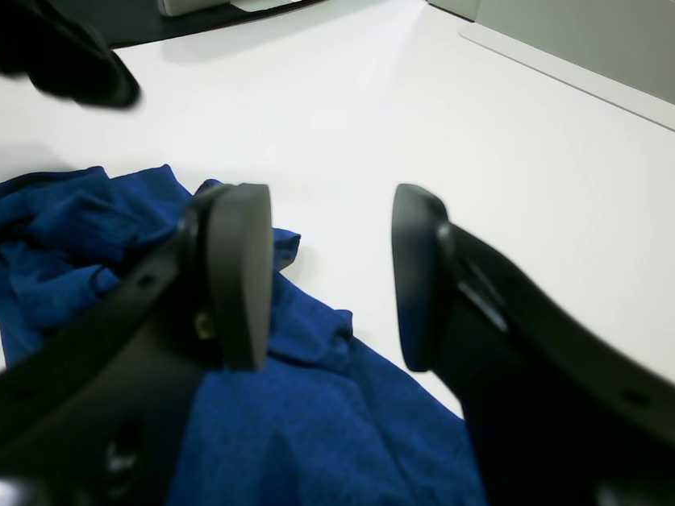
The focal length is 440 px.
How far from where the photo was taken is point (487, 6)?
23.11 inches

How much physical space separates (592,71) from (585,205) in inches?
9.82

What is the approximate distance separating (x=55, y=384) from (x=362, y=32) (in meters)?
0.63

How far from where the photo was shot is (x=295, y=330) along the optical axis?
10.78 inches

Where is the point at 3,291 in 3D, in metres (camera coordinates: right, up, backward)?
(-0.213, -0.024, -0.289)

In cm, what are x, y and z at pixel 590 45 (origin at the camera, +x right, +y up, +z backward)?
(31.2, 25.6, -52.4)

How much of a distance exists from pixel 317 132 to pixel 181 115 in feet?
0.44

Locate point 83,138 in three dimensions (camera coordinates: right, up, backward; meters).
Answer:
(-0.229, 0.104, -0.404)

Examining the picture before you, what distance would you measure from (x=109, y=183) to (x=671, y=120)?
22.68 inches

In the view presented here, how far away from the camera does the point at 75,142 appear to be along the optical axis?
1.306ft

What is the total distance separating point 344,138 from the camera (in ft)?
1.44

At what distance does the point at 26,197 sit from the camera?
0.31 meters

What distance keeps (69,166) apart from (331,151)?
0.23 meters

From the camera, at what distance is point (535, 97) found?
1.691 feet

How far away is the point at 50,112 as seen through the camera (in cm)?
42.2

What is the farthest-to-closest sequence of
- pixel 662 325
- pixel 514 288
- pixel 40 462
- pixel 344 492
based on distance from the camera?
pixel 662 325 > pixel 344 492 > pixel 514 288 > pixel 40 462

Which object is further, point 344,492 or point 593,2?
point 593,2

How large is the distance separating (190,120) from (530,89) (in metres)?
0.40

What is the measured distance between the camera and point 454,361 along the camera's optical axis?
88 mm

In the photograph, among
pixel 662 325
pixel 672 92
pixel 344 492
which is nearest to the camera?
pixel 344 492

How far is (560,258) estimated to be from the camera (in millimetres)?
355

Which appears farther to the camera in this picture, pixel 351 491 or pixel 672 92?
pixel 672 92

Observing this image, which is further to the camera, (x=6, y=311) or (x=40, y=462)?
(x=6, y=311)
